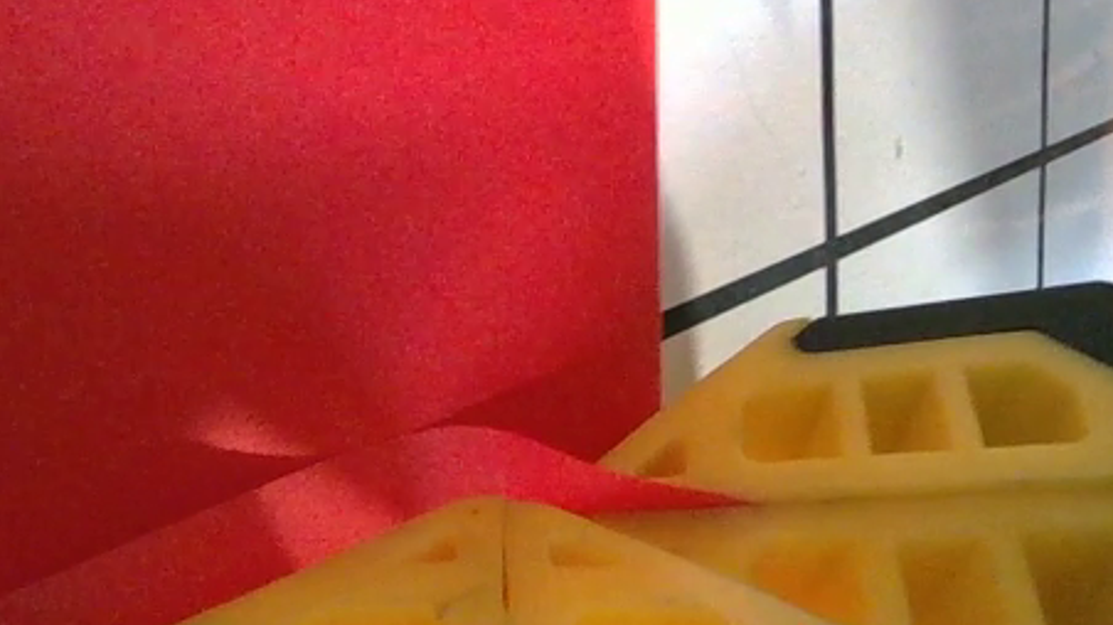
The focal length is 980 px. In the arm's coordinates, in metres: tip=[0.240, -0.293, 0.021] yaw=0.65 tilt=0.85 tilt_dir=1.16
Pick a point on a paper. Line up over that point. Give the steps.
Paper: at (188, 47)
Going straight down, the gripper lands at: (414, 519)
Error right in the picture ≈ -0.024 m
Error up in the picture ≈ 0.047 m
Picture right, in the arm's axes = (cos(yaw), sin(yaw)) = (cos(0.65), sin(0.65)) = (0.796, 0.605)
Picture up, in the arm's axes = (-sin(yaw), cos(yaw)) = (-0.605, 0.796)
Move = error right * picture right + error up * picture up = -0.024 * (0.796, 0.605) + 0.047 * (-0.605, 0.796) = (-0.048, 0.023) m
Goal = tip + move = (0.240, -0.293) + (-0.048, 0.023) = (0.192, -0.270) m
Length of the move = sqrt((-0.048)^2 + 0.023^2) = 0.053 m
Lined up already (within 0.02 m)? 0.053 >= 0.02, so no
